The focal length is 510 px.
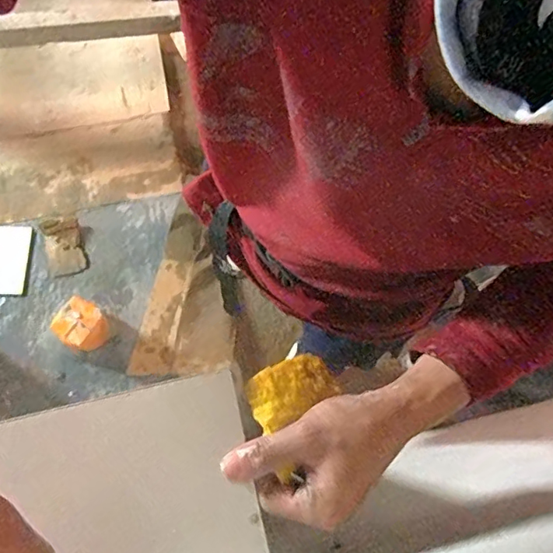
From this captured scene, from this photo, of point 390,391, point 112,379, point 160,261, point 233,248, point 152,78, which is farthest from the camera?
point 152,78

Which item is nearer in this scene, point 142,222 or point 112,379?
point 112,379

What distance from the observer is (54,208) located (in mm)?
1413

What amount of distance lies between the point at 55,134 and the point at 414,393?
1.443 meters

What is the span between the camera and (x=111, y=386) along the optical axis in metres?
1.234

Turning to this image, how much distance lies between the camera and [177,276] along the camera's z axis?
1.367 m

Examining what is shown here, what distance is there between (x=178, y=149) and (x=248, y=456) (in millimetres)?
1233

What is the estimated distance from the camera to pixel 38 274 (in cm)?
135.7

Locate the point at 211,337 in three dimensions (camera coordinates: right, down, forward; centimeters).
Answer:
(-16.9, 15.7, 132.7)

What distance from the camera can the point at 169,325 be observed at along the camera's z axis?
1.325m

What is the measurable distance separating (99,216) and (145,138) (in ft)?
0.914

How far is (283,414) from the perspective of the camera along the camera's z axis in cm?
36.3

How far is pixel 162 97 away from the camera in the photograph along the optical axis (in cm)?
153.2

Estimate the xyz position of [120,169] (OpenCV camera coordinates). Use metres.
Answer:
(-0.448, -0.307, 1.468)

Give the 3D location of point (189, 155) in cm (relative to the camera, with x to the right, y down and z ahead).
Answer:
(-24.4, -34.0, 143.2)

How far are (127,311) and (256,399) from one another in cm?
102.9

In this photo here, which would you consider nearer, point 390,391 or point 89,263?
point 390,391

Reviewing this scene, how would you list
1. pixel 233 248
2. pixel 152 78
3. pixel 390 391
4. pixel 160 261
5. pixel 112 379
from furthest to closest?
pixel 152 78 → pixel 160 261 → pixel 112 379 → pixel 233 248 → pixel 390 391

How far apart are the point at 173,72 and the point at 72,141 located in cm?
36.9

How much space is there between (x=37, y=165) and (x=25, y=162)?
3.7 centimetres

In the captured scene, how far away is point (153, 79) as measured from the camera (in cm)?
154.0

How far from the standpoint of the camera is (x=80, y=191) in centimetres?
143.7

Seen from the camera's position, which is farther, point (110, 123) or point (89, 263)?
point (110, 123)
